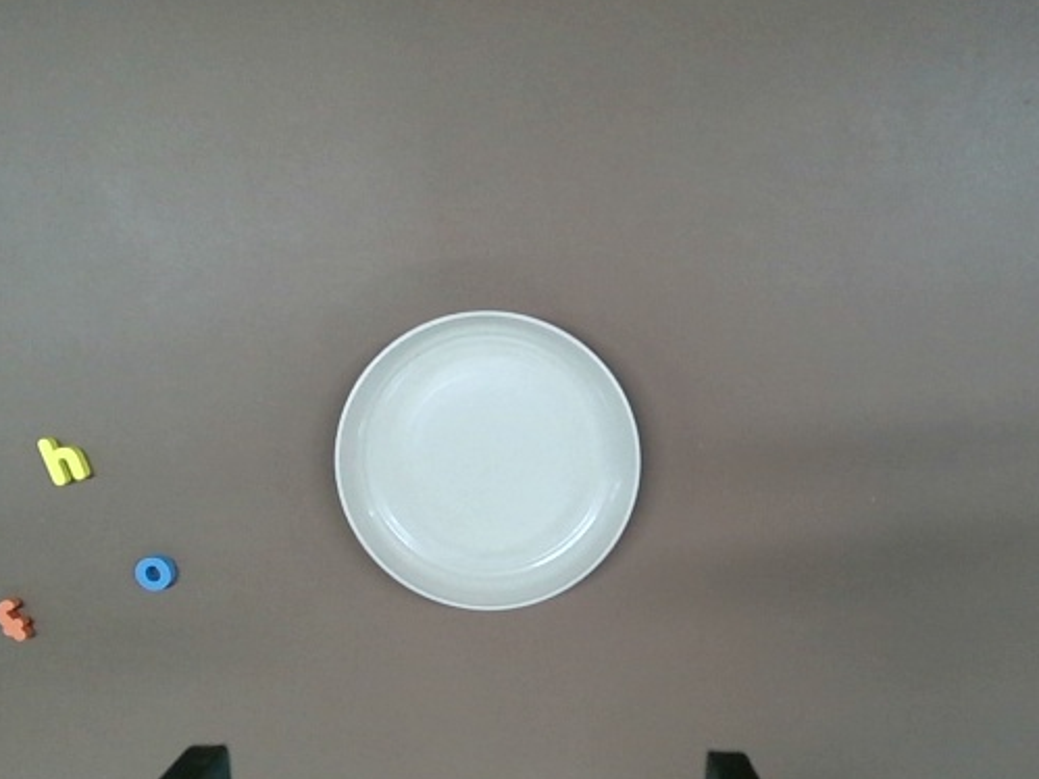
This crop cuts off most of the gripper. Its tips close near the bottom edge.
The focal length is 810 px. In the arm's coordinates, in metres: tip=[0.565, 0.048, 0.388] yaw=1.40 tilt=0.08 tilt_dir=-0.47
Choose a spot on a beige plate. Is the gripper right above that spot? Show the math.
Beige plate: at (488, 459)
Spot straight below the gripper: (518, 457)
Gap right in the picture ≈ -0.020 m
Gap up in the picture ≈ 0.000 m
Picture right, in the arm's axes = (cos(yaw), sin(yaw)) = (cos(1.40), sin(1.40)) = (0.170, 0.985)
Picture up, in the arm's axes = (-sin(yaw), cos(yaw)) = (-0.985, 0.170)
Move = gap right × picture right + gap up × picture up = -0.020 × (0.170, 0.985) + 0.000 × (-0.985, 0.170) = (-0.003, -0.020) m
New position = tip + move = (0.565, 0.048) + (-0.003, -0.020) = (0.562, 0.028) m
Distance to move = √((-0.003)² + (-0.020)²) = 0.02022 m
Lined up (within 0.02 m)? 0.02022 ≥ 0.02, so no
